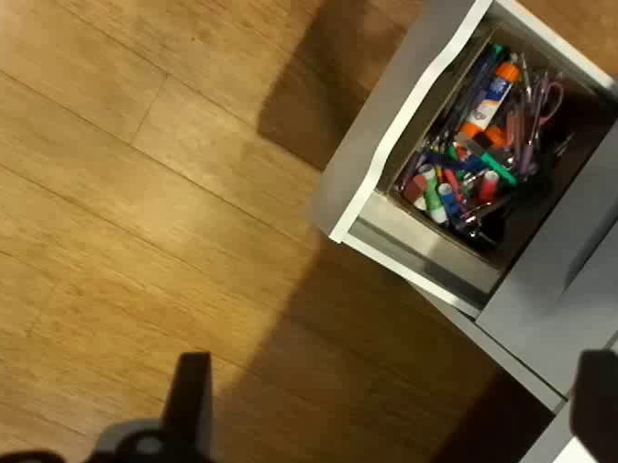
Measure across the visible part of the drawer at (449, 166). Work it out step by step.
Actual size: about 32.6 cm
Opposite edges: (383, 265), (544, 25)
Size in the image = sqrt((544 - 383)^2 + (265 - 25)^2) = 289 px
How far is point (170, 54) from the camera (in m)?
1.12
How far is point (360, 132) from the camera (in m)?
0.84
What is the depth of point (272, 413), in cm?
140.5
